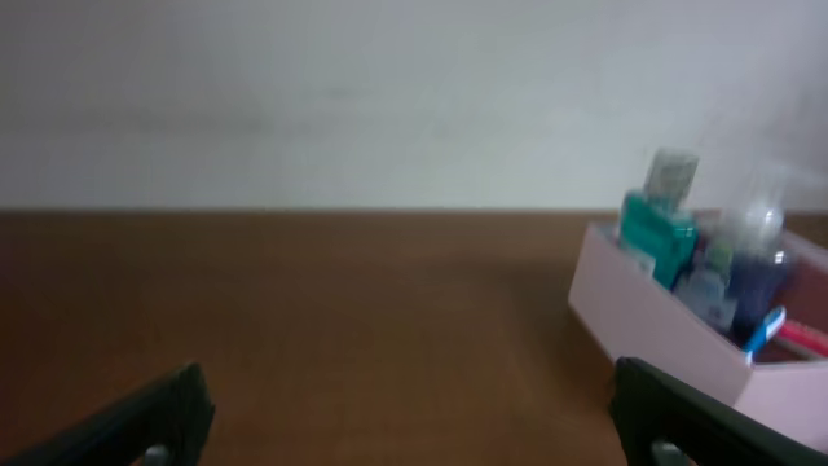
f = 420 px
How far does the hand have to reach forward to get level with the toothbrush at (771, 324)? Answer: 224 mm
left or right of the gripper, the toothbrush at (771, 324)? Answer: right
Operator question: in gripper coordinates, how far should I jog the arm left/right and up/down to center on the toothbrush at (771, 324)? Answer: 315 mm to the right and 161 mm down
